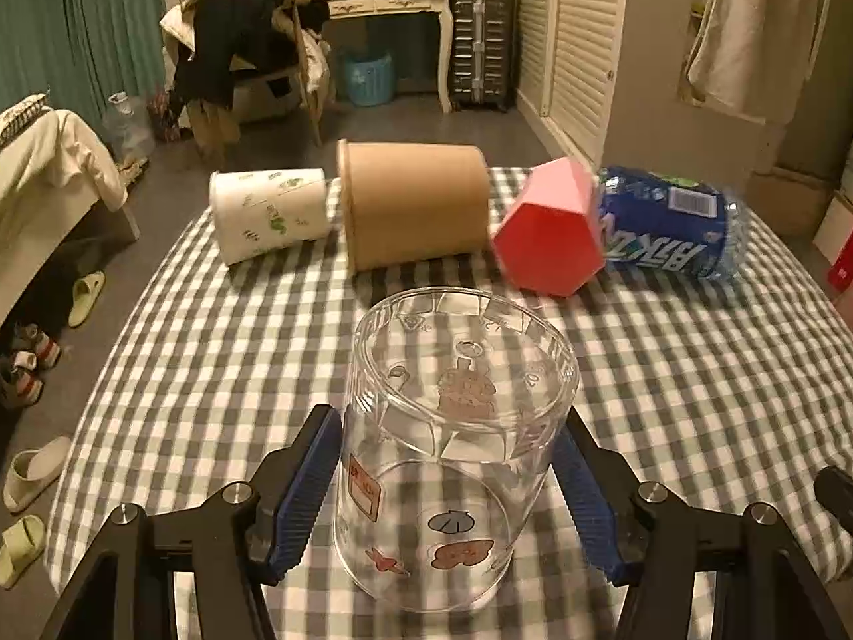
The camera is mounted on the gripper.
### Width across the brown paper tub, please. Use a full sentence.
The real-world width of the brown paper tub is close to 8.8 centimeters.

